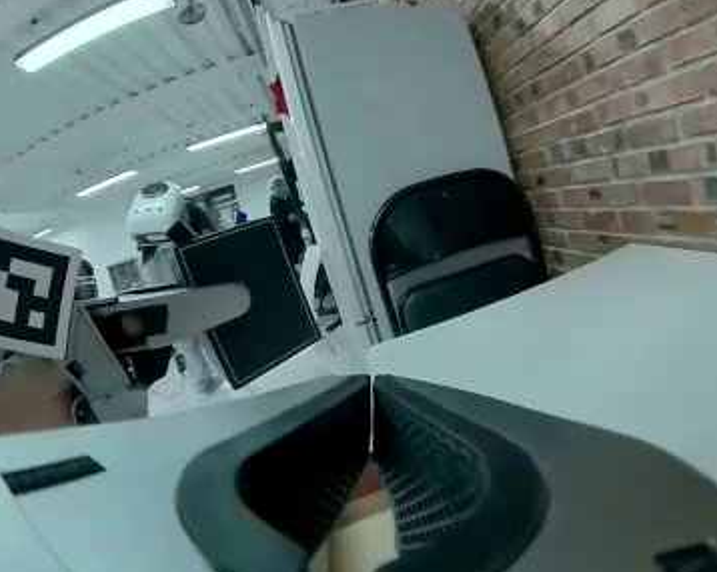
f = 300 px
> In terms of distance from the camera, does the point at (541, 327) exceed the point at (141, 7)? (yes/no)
no
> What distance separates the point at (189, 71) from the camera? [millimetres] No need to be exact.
approximately 2704 mm
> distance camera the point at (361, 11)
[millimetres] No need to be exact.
approximately 608 mm
